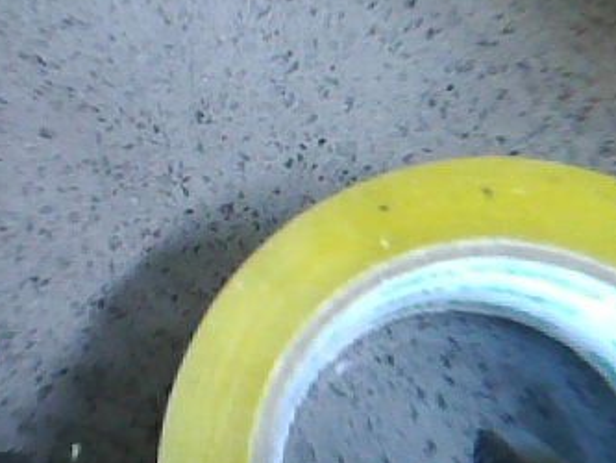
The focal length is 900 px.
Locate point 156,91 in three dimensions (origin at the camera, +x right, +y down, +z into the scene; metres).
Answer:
(-0.039, -0.036, 0.231)

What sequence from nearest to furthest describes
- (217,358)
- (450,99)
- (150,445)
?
(217,358) → (150,445) → (450,99)

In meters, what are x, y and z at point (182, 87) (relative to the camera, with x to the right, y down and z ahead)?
(-0.032, -0.036, 0.231)

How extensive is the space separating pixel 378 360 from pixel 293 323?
0.167ft

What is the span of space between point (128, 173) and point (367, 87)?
63 millimetres

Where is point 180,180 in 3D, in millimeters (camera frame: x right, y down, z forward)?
(-32, -13, 223)

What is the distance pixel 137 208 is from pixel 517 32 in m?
0.103

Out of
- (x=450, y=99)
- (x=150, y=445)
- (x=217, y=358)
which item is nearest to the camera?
(x=217, y=358)

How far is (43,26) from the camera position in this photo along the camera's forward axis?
238 millimetres

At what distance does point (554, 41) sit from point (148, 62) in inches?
3.99

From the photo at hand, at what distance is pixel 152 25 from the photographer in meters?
0.237

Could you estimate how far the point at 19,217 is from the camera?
0.222 metres

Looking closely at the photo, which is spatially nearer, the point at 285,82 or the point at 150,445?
the point at 150,445

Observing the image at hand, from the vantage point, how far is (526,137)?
0.221 meters

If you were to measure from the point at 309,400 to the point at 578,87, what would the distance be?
0.099 m

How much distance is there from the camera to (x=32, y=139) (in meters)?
0.229

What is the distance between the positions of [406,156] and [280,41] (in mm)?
44

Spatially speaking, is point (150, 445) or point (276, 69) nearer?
point (150, 445)

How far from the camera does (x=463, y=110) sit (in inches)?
8.83

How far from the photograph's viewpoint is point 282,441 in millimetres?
166

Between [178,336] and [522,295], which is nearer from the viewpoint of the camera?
[522,295]

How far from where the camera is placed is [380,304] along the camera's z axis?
0.561ft

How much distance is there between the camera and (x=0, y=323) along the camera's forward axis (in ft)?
0.702
